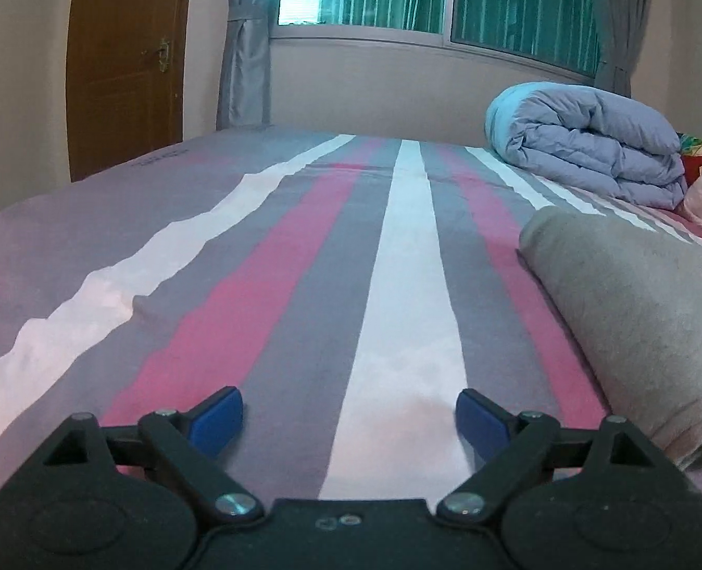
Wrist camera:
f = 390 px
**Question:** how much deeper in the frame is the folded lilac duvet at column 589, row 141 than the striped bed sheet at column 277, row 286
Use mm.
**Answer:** Estimated 525 millimetres.

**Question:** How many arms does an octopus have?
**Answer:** Eight arms

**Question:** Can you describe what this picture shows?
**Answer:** A black gripper with blue pads faces a large striped bed with folded bedding on it, in a room with a door and a curtained window.

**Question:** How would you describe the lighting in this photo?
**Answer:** Fairly soft and dim indoor light

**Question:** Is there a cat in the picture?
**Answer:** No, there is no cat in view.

